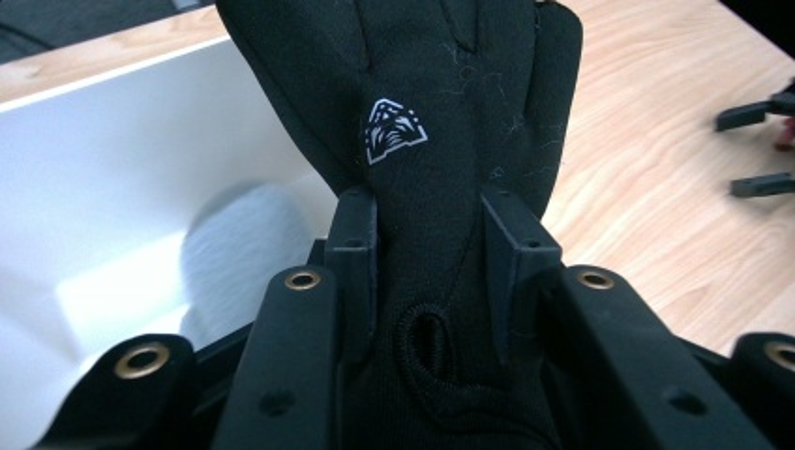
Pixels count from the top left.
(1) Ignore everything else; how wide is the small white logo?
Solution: 1.3 cm
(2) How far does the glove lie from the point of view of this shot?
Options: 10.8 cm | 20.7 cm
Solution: 10.8 cm
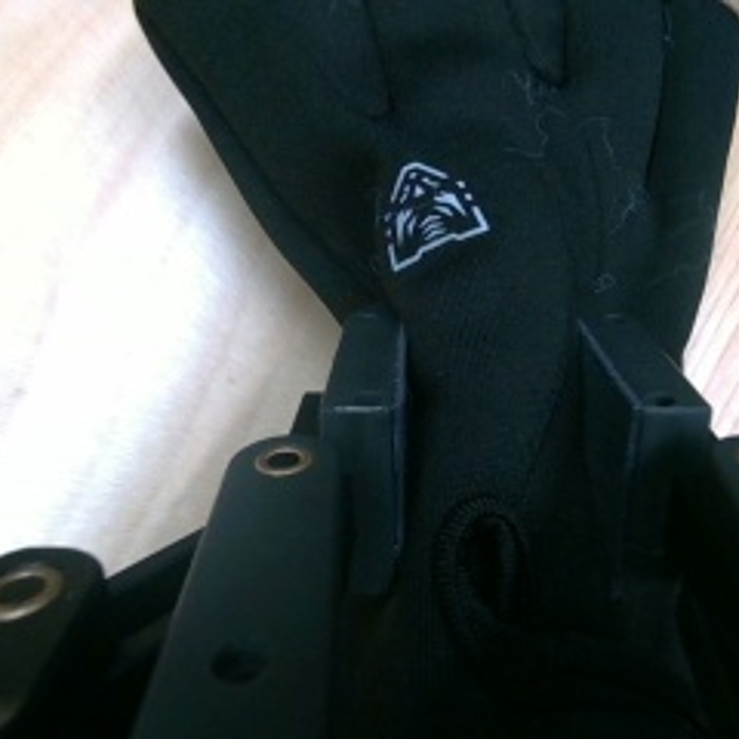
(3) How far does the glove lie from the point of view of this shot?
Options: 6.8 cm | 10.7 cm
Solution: 10.7 cm
